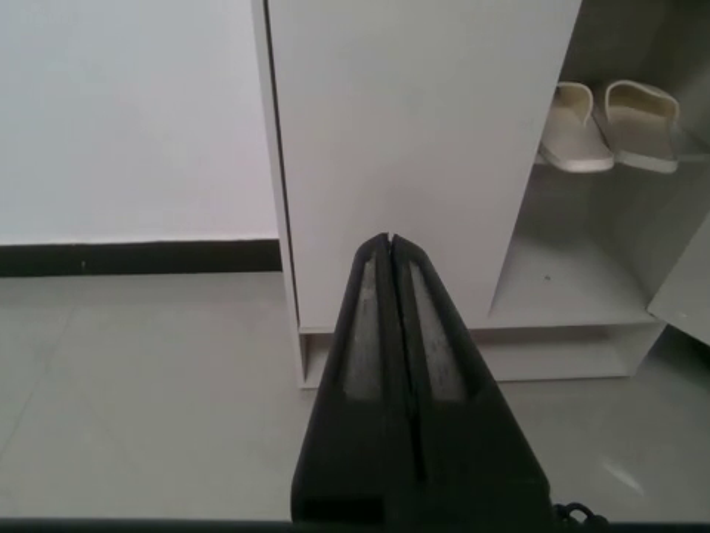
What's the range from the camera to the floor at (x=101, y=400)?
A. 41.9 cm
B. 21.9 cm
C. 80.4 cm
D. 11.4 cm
C
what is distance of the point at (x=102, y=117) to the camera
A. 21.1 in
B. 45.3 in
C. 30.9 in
C
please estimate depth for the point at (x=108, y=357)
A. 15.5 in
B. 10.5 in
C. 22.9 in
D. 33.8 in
D
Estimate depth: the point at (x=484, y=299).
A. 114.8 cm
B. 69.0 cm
B
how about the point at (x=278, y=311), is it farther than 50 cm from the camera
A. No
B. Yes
B
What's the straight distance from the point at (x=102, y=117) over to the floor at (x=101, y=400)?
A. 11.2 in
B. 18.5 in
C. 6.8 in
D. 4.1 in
B
